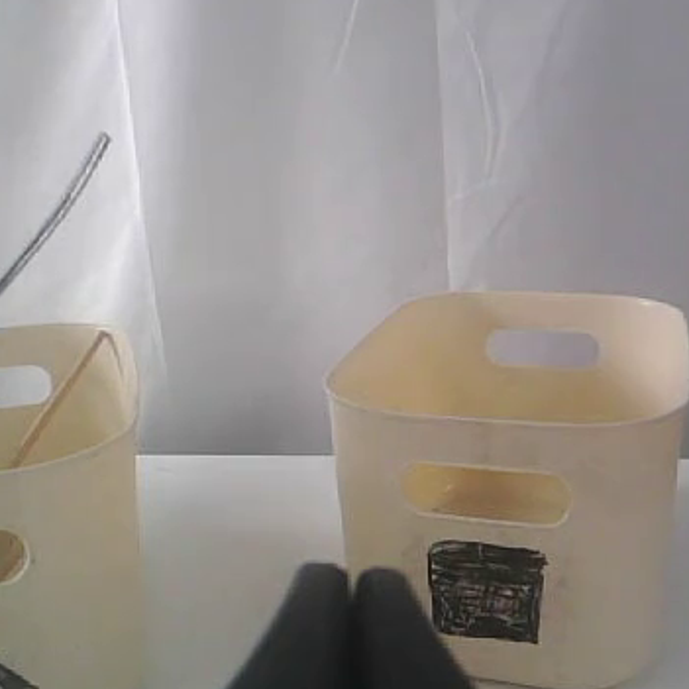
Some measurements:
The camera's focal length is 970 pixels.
Check: the square bin at (556, 597) lies to the left of the end effector?
nope
Please tell me the depth of the square bin at (556, 597) as seen from the camera.
454 mm
